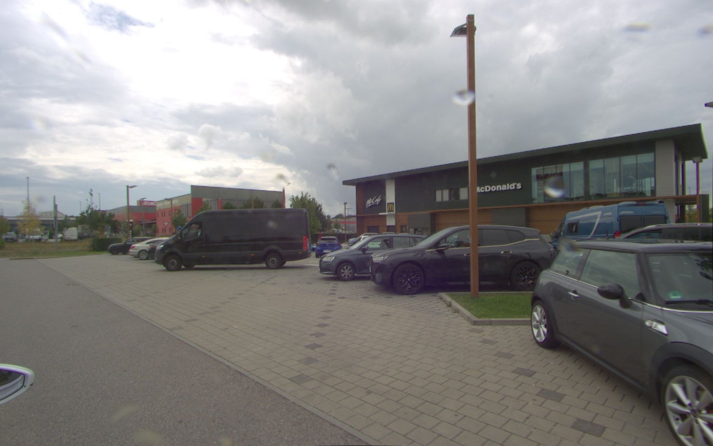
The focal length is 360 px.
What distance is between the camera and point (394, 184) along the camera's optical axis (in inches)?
2044

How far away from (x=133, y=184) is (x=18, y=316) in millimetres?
31580

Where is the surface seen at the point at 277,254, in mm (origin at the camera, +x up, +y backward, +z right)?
(-1044, -16158, -3531)

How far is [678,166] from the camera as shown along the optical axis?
116 ft

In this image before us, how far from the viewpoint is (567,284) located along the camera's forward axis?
4.31 m

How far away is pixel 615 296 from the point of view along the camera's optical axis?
3.25 metres

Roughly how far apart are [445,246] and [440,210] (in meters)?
36.7

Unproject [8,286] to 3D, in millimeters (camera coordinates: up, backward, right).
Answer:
(-1611, -10821, -10339)

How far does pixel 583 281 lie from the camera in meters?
4.11

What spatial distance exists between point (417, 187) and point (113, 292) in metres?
42.5

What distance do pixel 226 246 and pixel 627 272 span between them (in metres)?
14.6

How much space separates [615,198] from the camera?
33.5 metres

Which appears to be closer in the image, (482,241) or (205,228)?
(482,241)

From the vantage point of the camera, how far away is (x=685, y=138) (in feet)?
99.4

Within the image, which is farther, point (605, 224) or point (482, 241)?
point (605, 224)

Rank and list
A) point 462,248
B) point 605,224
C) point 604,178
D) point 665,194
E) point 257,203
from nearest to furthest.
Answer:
point 462,248
point 605,224
point 665,194
point 604,178
point 257,203

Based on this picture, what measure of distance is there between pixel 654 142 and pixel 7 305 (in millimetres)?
41547

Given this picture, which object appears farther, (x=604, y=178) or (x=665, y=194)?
(x=604, y=178)

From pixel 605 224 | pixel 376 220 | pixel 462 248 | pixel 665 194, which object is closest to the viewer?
pixel 462 248

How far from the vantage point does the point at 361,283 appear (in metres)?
11.2

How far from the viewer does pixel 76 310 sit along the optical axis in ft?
24.0

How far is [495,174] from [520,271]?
35.0 meters

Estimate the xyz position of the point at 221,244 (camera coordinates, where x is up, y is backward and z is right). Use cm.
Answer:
(-62, -1591, -592)
